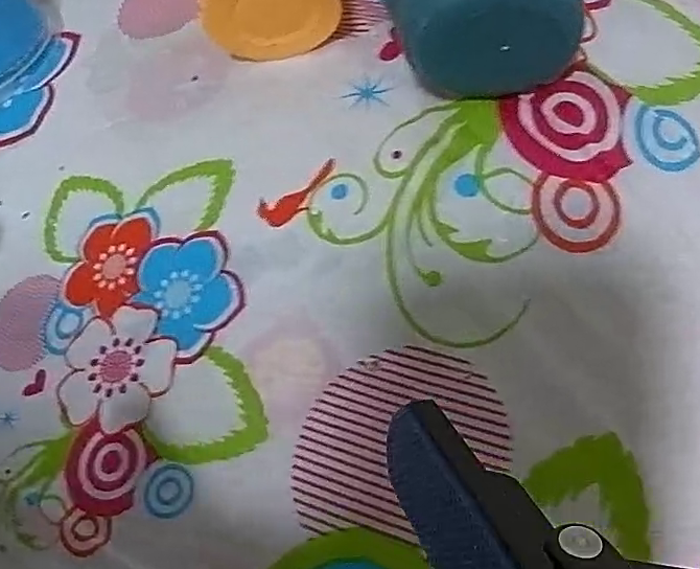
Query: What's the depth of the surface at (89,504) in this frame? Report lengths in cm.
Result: About 17.0cm
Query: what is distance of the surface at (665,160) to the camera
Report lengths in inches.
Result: About 7.6in
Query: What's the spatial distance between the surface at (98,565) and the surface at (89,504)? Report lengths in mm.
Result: About 19mm
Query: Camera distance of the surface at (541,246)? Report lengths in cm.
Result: About 18.8cm
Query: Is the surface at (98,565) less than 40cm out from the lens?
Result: Yes
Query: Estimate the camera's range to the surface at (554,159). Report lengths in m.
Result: About 0.200m
